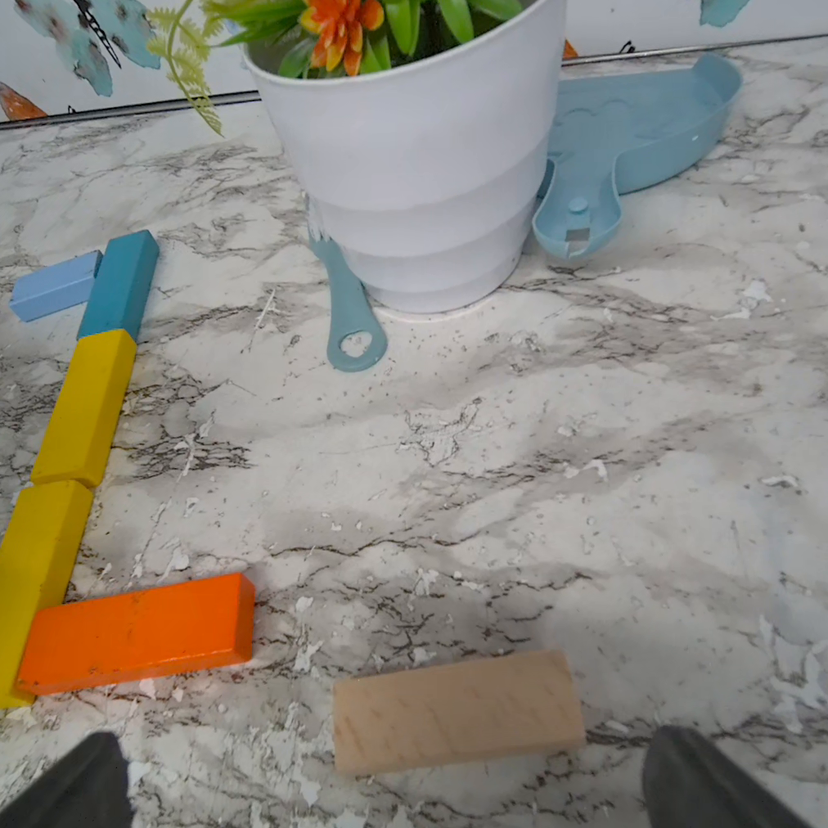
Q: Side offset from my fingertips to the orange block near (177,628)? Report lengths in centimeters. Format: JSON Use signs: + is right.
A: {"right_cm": -7.4}
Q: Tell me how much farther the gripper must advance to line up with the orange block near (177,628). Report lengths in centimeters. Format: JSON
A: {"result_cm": 9.2}
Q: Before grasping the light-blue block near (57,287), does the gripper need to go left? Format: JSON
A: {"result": true}
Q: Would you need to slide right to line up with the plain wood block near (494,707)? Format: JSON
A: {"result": true}
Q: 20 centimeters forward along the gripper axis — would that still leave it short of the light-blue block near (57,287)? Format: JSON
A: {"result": true}
